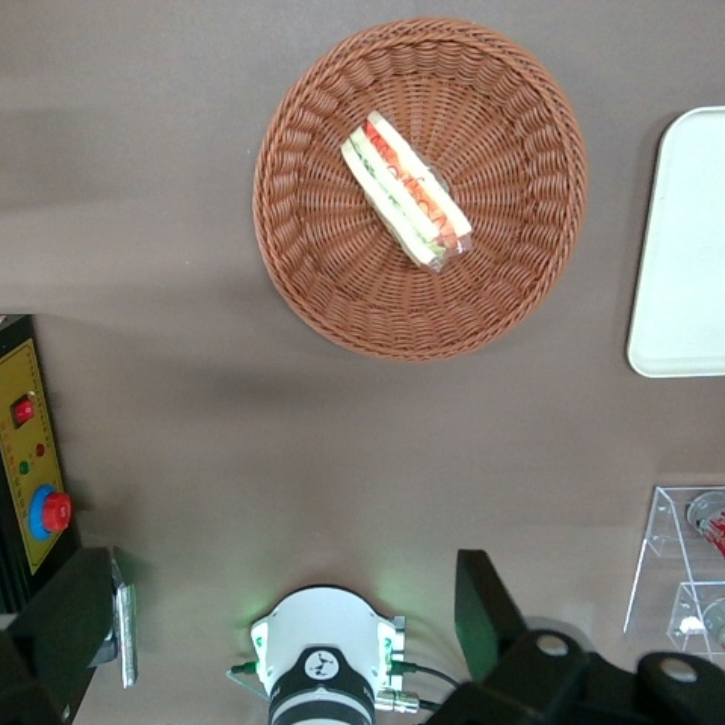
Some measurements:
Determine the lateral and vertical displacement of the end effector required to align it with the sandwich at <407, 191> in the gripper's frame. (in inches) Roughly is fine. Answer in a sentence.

To line the gripper up with the sandwich at <407, 191> in its own frame, it should move 3 inches right and 6 inches up.

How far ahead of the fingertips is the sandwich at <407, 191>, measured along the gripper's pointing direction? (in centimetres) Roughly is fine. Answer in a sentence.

The approach-axis offset between the TCP and the sandwich at <407, 191> is 34 centimetres.

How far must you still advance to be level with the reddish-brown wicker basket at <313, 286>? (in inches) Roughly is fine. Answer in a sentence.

Measured along the approach axis, the fingertips are short of the reddish-brown wicker basket at <313, 286> by 17 inches.

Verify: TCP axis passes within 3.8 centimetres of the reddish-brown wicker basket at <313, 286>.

no

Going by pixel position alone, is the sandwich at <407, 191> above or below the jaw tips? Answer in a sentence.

The sandwich at <407, 191> appears above the jaw tips in the picture.

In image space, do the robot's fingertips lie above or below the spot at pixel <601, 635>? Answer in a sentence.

The robot's fingertips appear above the spot at pixel <601, 635> in the image.

